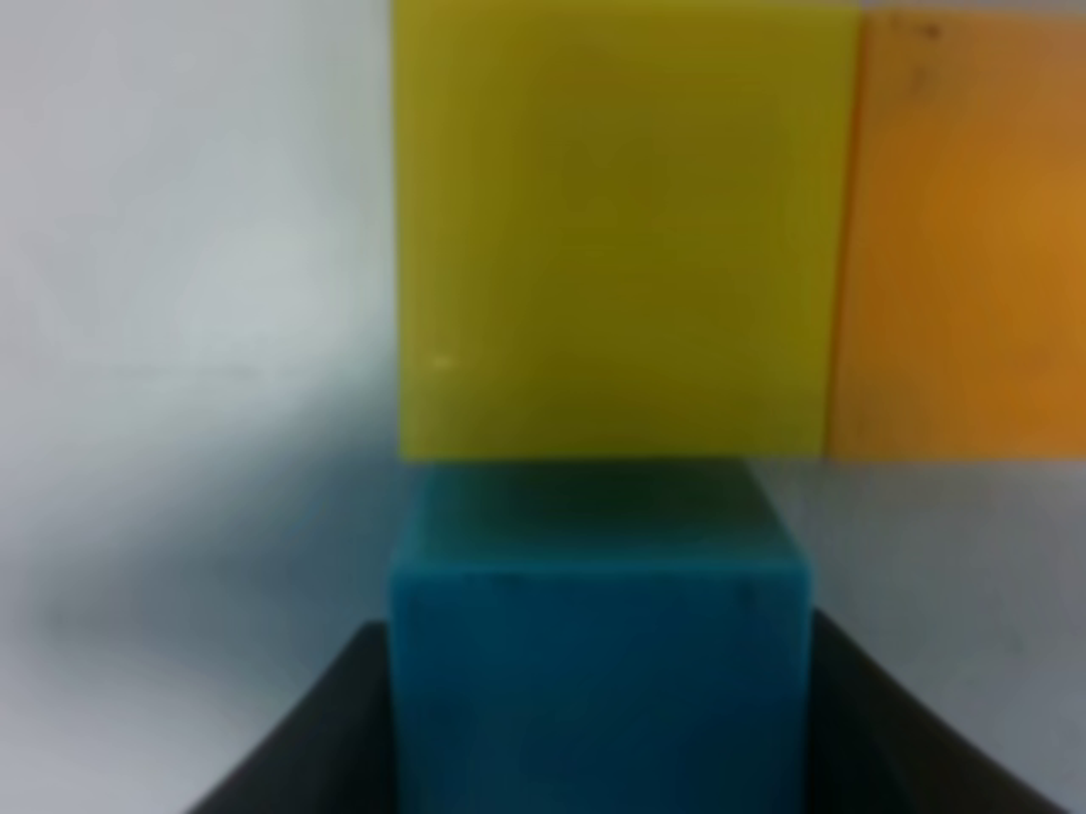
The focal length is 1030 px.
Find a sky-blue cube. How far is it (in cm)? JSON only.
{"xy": [601, 619], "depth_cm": 9.6}
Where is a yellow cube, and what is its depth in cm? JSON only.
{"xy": [620, 168], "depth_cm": 9.6}
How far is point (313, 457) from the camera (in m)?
0.129
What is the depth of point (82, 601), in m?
0.131
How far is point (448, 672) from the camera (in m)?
0.096
